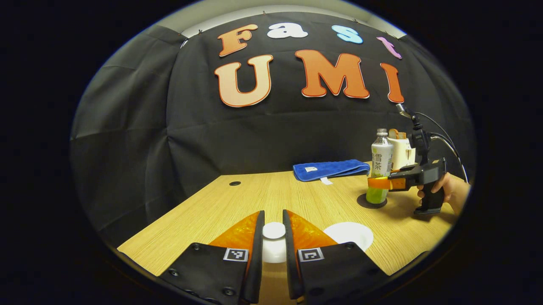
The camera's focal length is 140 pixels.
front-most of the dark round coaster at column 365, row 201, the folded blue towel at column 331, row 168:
The dark round coaster
